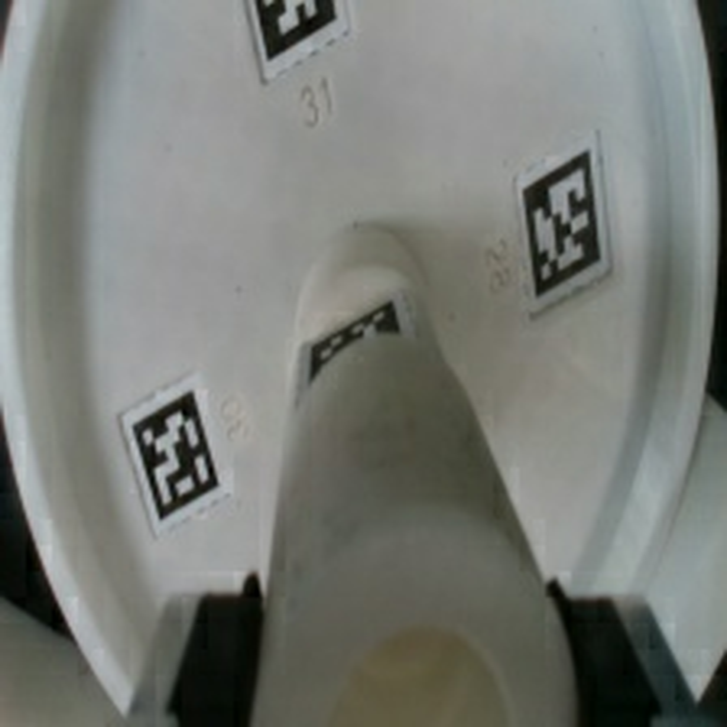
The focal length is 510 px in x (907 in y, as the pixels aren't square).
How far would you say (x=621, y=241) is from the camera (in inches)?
6.12

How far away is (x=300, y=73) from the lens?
0.460ft

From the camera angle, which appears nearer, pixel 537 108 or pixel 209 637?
pixel 209 637

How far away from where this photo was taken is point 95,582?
15.8cm

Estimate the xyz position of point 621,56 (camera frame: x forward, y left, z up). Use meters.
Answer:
(0.144, -0.071, 0.047)

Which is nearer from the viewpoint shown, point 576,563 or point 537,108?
point 537,108

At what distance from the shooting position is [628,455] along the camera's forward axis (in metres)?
0.169

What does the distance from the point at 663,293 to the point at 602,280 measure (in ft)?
0.061

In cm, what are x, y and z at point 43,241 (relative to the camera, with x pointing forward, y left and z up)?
(14.1, 8.9, 1.8)

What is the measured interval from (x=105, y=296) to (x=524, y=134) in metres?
0.123

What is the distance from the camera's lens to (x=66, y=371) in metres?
0.149

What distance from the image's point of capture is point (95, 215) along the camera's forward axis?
144mm

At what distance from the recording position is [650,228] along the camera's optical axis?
0.154 m

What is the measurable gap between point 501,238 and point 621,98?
0.129 ft

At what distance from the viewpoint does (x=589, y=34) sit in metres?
0.143

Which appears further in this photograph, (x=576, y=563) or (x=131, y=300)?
(x=576, y=563)

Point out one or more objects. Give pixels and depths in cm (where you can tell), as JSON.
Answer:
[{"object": "disc", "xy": [196, 228], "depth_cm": 14.7}, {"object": "post", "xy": [391, 455]}]

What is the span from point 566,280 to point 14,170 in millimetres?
157
